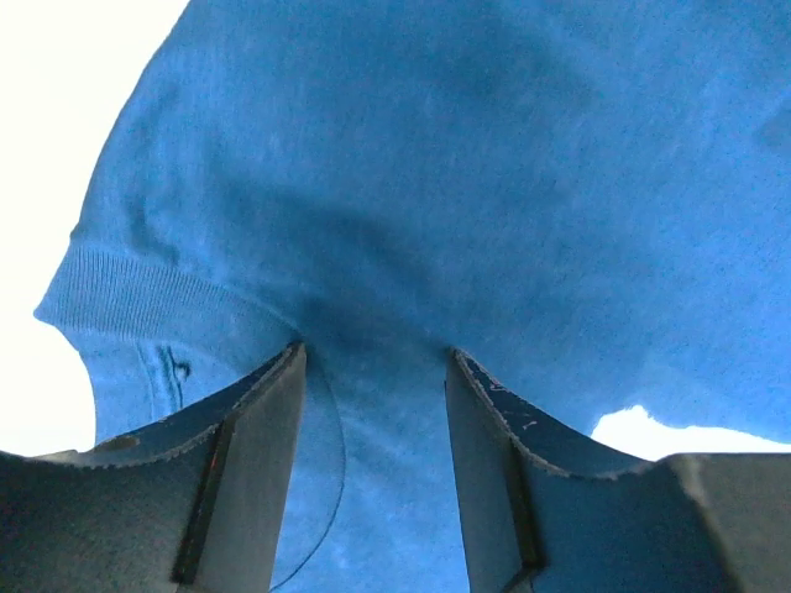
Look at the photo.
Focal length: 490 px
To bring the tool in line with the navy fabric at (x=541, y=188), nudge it right.
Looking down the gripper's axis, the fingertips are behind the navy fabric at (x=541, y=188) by 26 mm.
